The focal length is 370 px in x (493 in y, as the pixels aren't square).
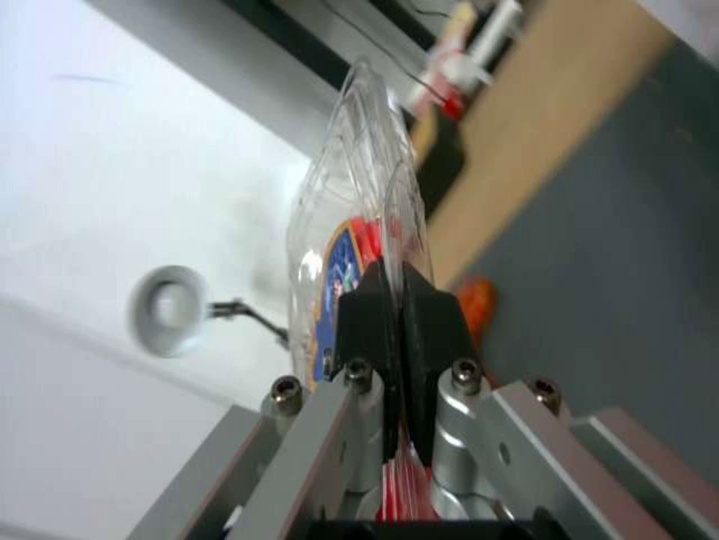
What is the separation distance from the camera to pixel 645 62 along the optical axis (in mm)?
343

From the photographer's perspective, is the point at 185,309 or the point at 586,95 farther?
the point at 185,309

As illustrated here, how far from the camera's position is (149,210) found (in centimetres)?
70.0

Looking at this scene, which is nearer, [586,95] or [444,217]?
[586,95]

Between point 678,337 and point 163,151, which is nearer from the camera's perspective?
point 678,337

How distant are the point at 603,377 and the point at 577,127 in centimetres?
21.4

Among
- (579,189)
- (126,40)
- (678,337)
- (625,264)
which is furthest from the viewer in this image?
(126,40)

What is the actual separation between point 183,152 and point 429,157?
0.42 meters

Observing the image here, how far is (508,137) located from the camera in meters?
0.51

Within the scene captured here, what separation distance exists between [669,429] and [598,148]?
0.21m

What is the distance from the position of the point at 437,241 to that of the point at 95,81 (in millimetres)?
588

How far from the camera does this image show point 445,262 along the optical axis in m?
0.56

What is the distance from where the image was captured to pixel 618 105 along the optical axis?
357 millimetres

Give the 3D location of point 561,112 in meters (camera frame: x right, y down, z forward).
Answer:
(0.235, -0.140, 0.424)

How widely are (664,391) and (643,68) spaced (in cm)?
23.3

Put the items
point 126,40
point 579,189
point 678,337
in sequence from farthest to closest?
point 126,40 → point 579,189 → point 678,337

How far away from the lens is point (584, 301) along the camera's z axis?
329 millimetres

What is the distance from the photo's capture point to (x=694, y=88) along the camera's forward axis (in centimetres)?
29.6

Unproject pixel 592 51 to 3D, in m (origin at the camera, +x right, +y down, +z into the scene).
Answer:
(0.262, -0.186, 0.408)

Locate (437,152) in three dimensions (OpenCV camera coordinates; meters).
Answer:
(0.123, -0.142, 0.584)

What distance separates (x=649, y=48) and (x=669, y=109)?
66 mm

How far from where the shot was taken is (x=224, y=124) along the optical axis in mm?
603

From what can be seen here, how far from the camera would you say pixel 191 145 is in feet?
2.05
